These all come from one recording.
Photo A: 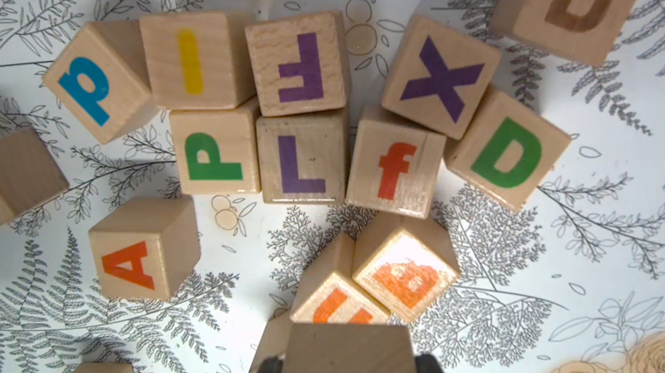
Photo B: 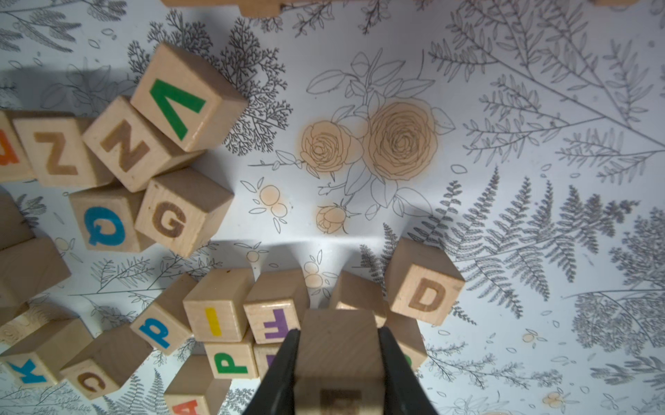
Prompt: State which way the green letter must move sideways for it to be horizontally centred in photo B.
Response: Right

